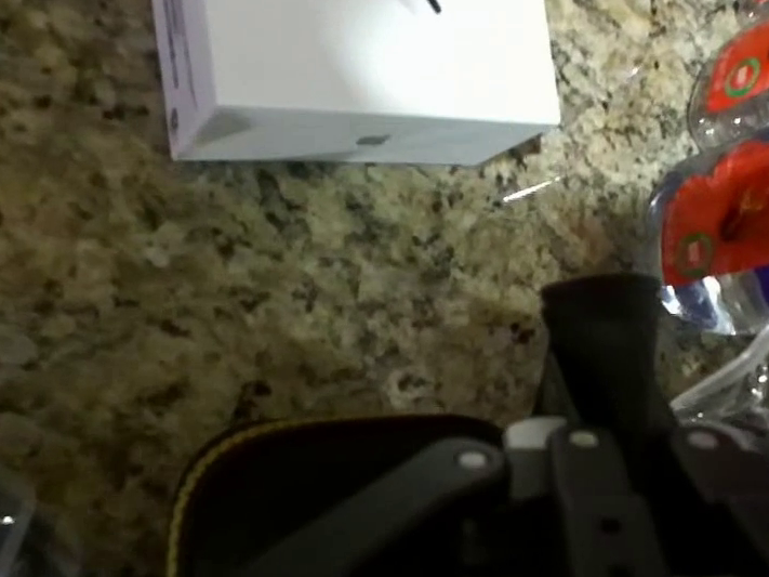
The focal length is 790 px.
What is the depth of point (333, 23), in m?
0.19
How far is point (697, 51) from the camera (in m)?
0.33
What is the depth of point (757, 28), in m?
0.31
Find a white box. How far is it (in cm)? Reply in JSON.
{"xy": [317, 73], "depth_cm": 18.8}
